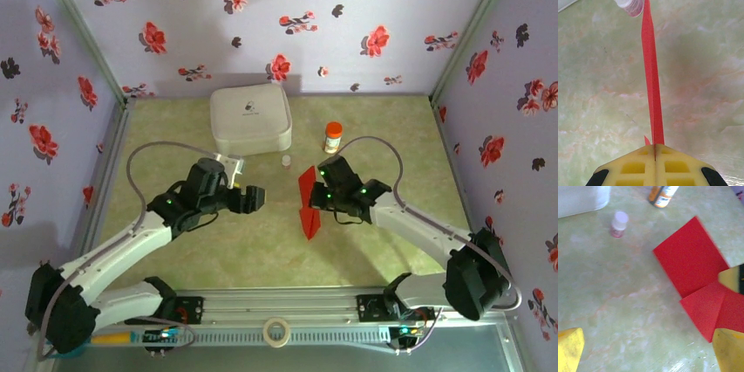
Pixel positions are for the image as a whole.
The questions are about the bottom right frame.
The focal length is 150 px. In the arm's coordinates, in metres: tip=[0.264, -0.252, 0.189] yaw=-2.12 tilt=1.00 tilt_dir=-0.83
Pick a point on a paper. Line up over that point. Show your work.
Paper: pixel (696, 263)
Where the gripper would land: (603, 339)
Offset right in the picture ~ 0.121 m
Offset up in the picture ~ 0.117 m
Picture right, in the arm's axes = (cos(yaw), sin(yaw)) = (cos(-2.12), sin(-2.12)) = (-0.522, -0.853)
Picture up, in the arm's axes = (-sin(yaw), cos(yaw)) = (0.853, -0.522)
Move = offset right * picture right + offset up * picture up = 0.121 * (-0.522, -0.853) + 0.117 * (0.853, -0.522) = (0.037, -0.164) m
Target = tip + move = (0.264, -0.252) + (0.037, -0.164) = (0.301, -0.416) m
Length of the move = sqrt(0.037**2 + (-0.164)**2) = 0.168 m
Already lined up (within 0.02 m)? 0.168 >= 0.02, so no
